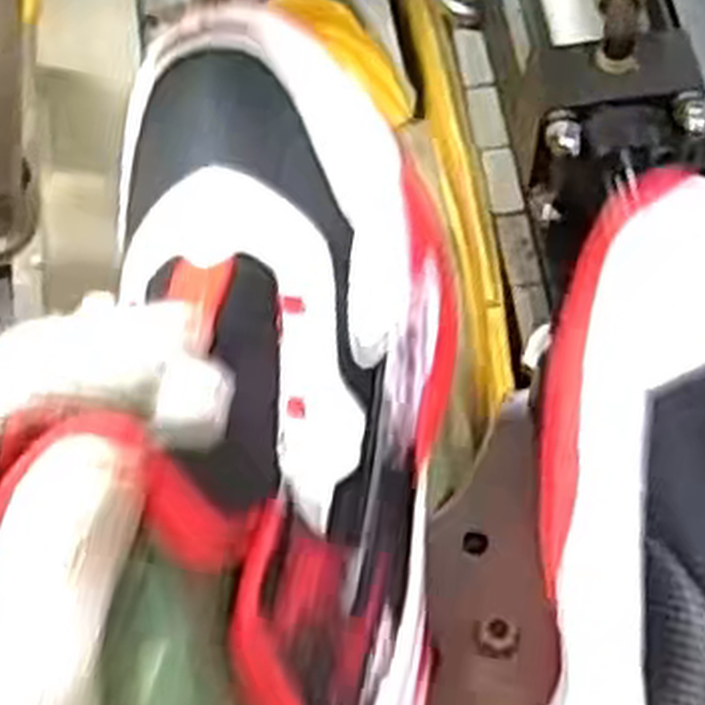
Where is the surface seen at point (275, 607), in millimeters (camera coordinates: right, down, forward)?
(-20, 65, 323)

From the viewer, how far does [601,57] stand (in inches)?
21.00

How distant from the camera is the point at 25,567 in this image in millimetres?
283

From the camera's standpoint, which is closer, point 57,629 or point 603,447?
point 57,629

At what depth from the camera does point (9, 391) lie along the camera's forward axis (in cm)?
27.7

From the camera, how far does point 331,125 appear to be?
39.7cm

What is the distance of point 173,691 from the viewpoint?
301 millimetres

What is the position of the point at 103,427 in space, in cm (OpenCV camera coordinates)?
(-5.5, 1.7, 27.8)

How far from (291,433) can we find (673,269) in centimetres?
12.7

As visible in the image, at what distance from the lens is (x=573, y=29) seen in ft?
1.834

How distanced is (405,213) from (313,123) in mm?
41

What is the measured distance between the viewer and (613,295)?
1.256ft

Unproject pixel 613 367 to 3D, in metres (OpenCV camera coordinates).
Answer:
(0.076, 0.004, 0.374)

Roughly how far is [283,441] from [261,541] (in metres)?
0.035

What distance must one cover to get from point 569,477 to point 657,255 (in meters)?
0.073

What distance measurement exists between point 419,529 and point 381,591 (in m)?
0.036

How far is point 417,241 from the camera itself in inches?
15.97

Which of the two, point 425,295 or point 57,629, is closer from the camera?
point 57,629

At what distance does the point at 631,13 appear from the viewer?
51.9 cm

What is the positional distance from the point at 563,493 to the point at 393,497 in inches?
1.98
